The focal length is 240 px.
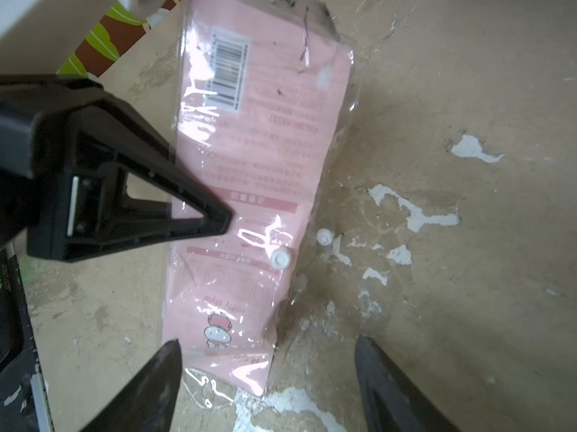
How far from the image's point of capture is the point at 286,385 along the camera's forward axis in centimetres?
16.2

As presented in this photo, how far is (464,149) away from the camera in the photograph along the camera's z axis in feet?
0.658

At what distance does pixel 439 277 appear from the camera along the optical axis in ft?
0.554

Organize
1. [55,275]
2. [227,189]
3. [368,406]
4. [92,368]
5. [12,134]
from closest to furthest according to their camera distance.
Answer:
[12,134] → [368,406] → [227,189] → [92,368] → [55,275]

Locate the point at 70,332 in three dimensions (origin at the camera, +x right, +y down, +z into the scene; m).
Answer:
(-0.212, 0.105, 0.217)

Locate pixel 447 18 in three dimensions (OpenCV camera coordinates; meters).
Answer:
(0.161, -0.189, 0.264)

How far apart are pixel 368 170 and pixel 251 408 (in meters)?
0.189

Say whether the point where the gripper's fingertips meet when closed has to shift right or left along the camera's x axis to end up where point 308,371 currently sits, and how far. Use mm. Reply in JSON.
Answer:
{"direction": "right", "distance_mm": 21}

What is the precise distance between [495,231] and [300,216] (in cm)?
13.2

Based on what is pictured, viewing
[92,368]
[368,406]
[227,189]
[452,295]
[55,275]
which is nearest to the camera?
[368,406]

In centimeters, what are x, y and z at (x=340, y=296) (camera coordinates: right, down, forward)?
(3.6, 5.3, 17.7)

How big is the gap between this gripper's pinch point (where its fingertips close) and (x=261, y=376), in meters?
0.082

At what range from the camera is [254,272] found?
0.475 ft

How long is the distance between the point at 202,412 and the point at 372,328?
130 millimetres

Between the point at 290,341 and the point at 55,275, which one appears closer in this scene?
the point at 290,341

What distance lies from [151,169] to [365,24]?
0.306 m

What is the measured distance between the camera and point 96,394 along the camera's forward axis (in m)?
0.188

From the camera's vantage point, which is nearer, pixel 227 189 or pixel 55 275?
pixel 227 189

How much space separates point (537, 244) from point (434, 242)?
2.15 inches

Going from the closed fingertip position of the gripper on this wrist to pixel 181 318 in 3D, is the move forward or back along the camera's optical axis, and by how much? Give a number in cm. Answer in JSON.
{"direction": "forward", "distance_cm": 5.0}

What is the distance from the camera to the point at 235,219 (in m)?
0.137

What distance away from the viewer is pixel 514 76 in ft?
0.711

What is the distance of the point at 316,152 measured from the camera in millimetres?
131

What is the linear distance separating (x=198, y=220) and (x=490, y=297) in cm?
17.8

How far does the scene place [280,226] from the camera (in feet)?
0.465

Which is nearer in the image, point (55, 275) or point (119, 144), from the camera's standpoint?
point (119, 144)

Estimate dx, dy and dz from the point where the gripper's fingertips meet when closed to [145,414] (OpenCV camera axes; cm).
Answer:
(-3.3, 0.2, -2.9)
